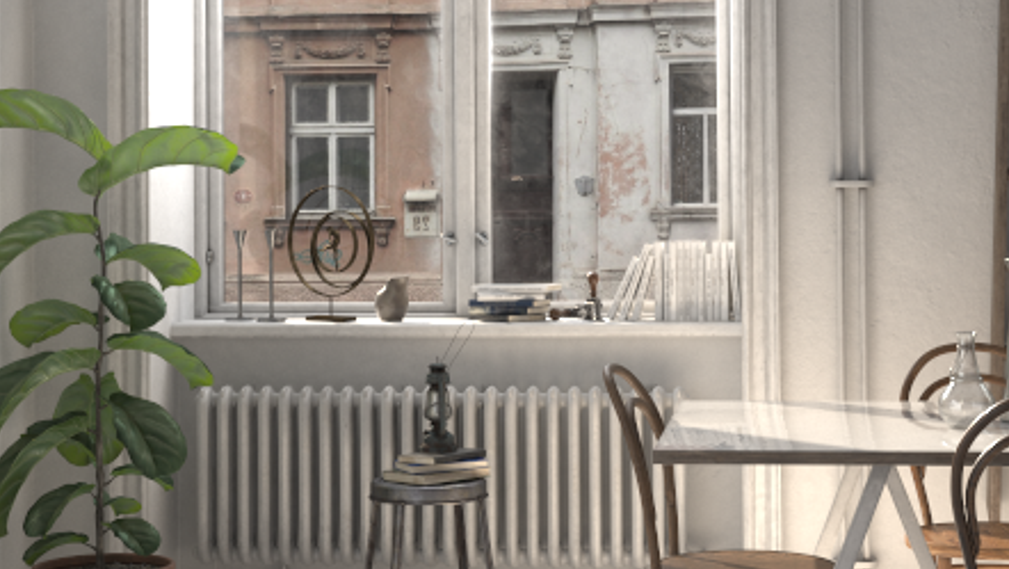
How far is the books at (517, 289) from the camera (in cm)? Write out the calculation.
Edge pixels: (471, 289), (562, 289)
True span ≈ 28.4 cm
Span in the image = 562 - 471 = 91 px
Focal length ≈ 2020 px
Depth = focal length · true span / span in the image = 2020 · 28.4 / 91 = 630.4 cm
